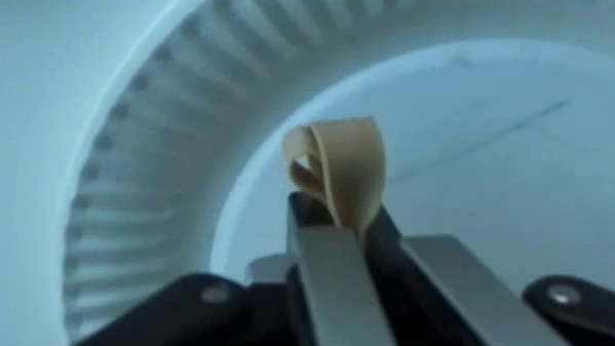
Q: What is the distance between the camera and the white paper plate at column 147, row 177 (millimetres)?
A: about 191 millimetres
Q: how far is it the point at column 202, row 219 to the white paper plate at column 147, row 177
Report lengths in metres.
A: about 0.020 metres
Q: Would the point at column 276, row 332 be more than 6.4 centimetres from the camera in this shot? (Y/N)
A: Y
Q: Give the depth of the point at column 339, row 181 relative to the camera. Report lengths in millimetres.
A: about 149 millimetres
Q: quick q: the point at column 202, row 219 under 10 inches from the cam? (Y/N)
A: Y
